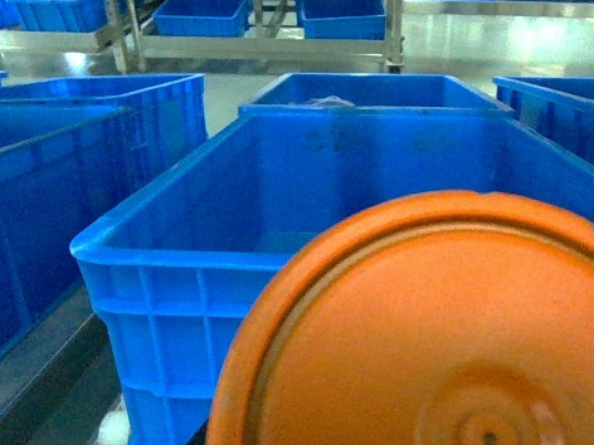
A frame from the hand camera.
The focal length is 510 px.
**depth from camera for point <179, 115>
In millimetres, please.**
The distance between the lens and point <179, 115> is 939 mm.

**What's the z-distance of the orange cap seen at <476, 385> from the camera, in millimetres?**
The orange cap seen at <476, 385> has a depth from the camera of 74 mm.

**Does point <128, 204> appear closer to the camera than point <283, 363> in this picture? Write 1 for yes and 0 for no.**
0

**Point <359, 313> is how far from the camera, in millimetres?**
Measured from the camera, point <359, 313> is 80 mm away.

